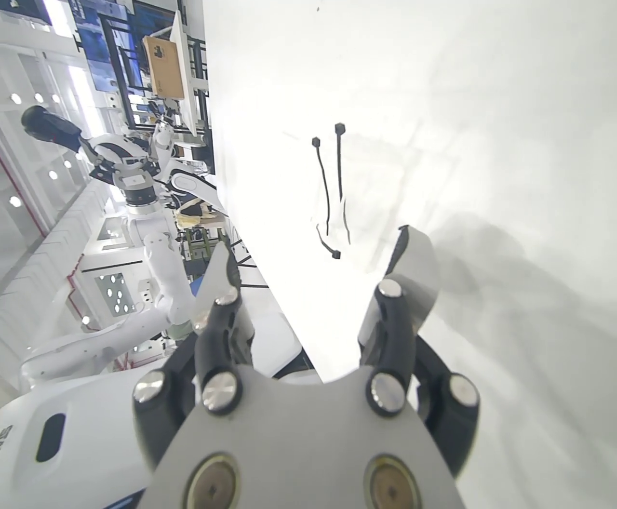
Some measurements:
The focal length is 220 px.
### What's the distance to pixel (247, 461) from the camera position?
Approximately 45 millimeters

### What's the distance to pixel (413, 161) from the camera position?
Approximately 122 millimeters

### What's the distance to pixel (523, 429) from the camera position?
Approximately 95 millimeters

